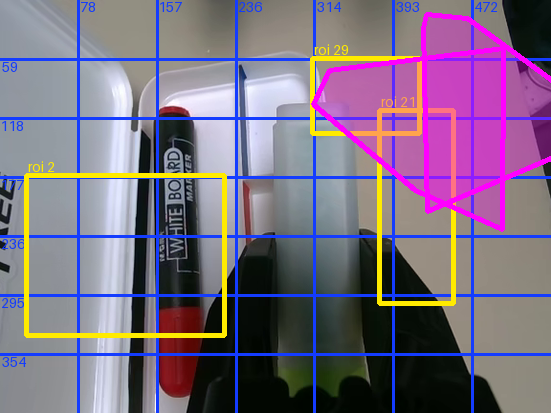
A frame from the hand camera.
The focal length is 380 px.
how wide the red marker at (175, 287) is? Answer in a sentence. Measured across, the red marker at (175, 287) comes to 17 millimetres.
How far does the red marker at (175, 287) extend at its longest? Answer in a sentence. In the real world, the longest dimension of the red marker at (175, 287) is about 123 millimetres.
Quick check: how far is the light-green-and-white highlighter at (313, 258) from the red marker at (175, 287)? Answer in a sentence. The segment joining the light-green-and-white highlighter at (313, 258) and the red marker at (175, 287) has a length of 68 millimetres.
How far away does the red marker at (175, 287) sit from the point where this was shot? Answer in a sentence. In this image, the depth of the red marker at (175, 287) is roughly 147 millimetres.
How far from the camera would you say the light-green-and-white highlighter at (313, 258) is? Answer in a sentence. The estimated depth of the light-green-and-white highlighter at (313, 258) from the camera is 104 millimetres.
